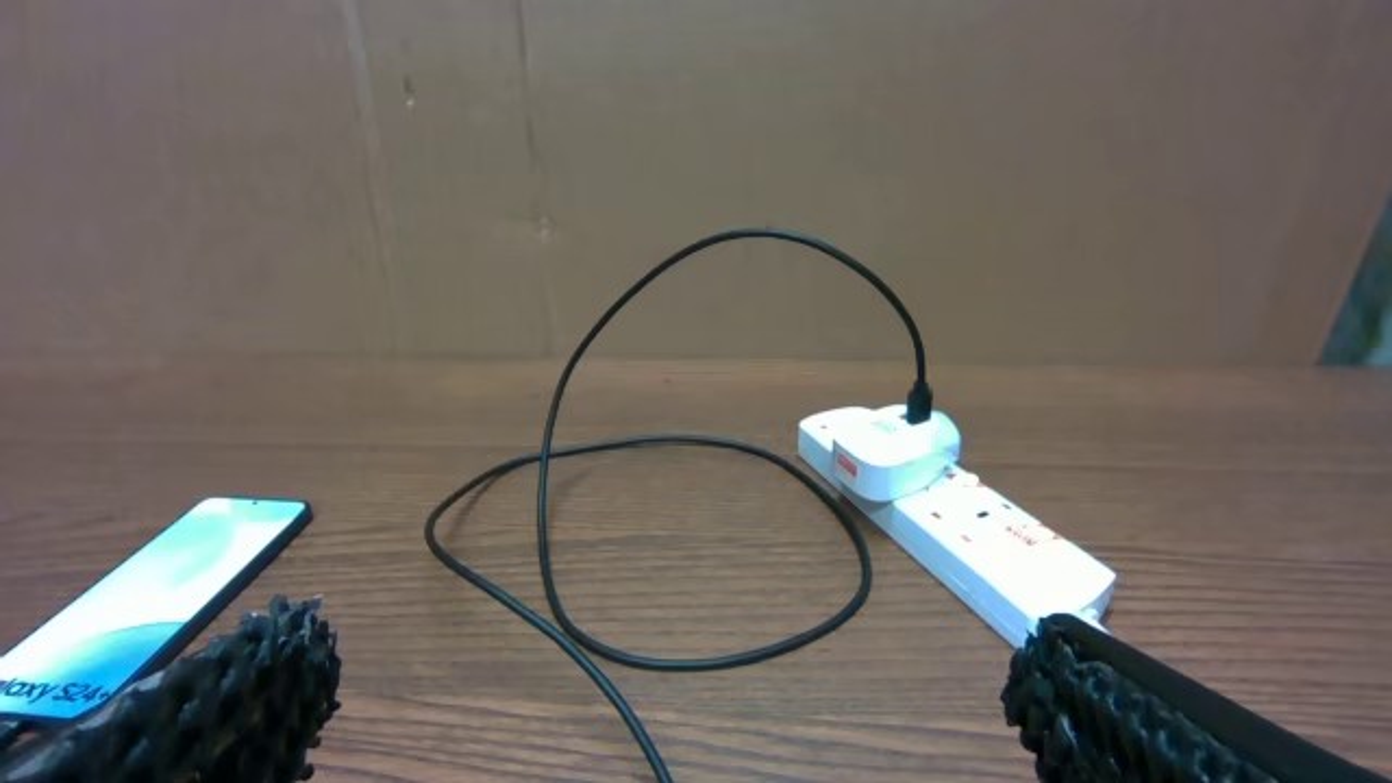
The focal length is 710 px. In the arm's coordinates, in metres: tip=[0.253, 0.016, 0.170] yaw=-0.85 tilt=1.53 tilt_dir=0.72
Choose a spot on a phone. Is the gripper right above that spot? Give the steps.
Phone: at (122, 629)
Spot straight below the gripper: below the image
Gap right in the image ≈ -0.280 m
Gap up in the image ≈ 0.178 m
Image right, in the arm's axes = (cos(yaw), sin(yaw)) = (cos(-0.85), sin(-0.85)) = (0.660, -0.751)
Image up, in the arm's axes = (-sin(yaw), cos(yaw)) = (0.751, 0.660)
Move = gap right · image right + gap up · image up = -0.280 · (0.660, -0.751) + 0.178 · (0.751, 0.660) = (-0.051, 0.328) m
Goal = tip + move = (0.253, 0.016) + (-0.051, 0.328) = (0.202, 0.344) m
Distance to move = √((-0.051)² + 0.328²) = 0.332 m
Lined up (within 0.02 m)? 0.332 ≥ 0.02, so no
